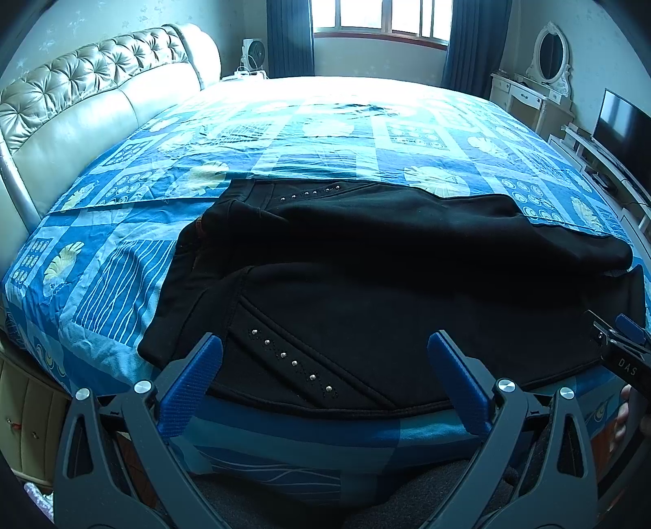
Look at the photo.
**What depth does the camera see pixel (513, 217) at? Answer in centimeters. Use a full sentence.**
The estimated depth of pixel (513, 217) from the camera is 23.8 cm.

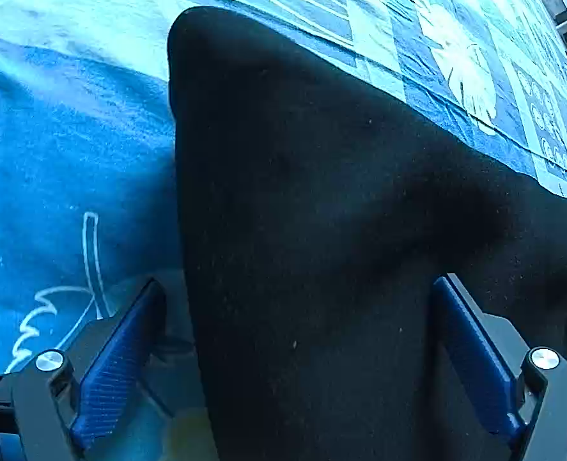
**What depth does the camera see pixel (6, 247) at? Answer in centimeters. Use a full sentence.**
The estimated depth of pixel (6, 247) from the camera is 8.6 cm.

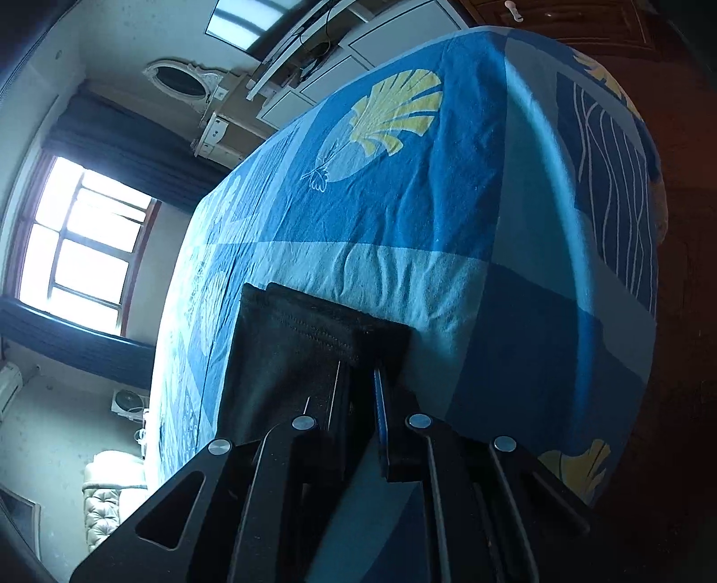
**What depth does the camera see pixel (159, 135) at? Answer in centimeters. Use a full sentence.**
The estimated depth of pixel (159, 135) from the camera is 185.3 cm.

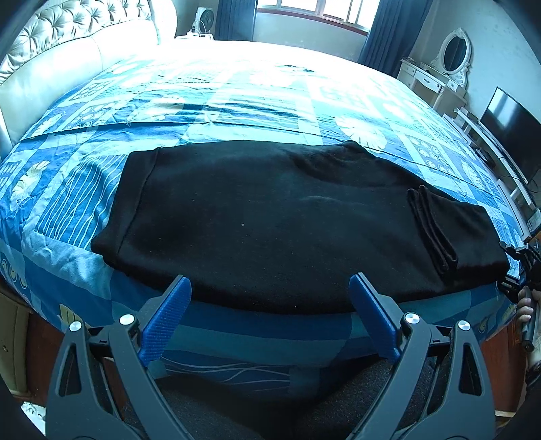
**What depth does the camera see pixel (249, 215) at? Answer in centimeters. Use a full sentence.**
The estimated depth of pixel (249, 215) from the camera is 18.0 cm.

